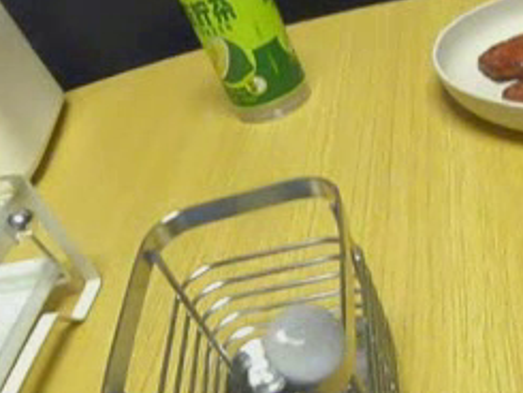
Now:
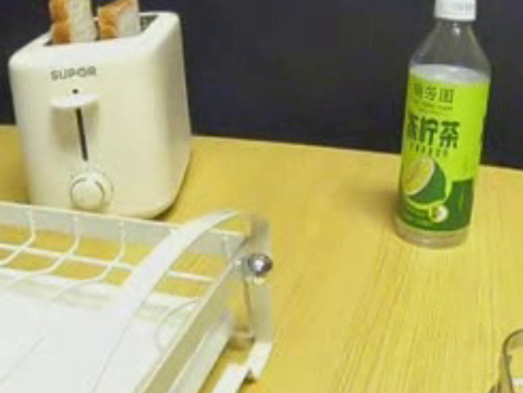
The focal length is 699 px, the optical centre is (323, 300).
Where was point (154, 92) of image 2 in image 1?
out of view
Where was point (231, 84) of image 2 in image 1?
[84, 30]
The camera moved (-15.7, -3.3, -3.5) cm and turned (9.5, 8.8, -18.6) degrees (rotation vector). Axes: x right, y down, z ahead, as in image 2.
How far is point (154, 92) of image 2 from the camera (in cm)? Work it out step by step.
Same point in image 1: out of view, so can't triangulate
Depth ≈ 49.3 cm
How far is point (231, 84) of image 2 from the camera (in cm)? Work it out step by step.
Same point in image 1: (84, 30)
Lens distortion: too large to triangulate
Depth ≈ 75.1 cm
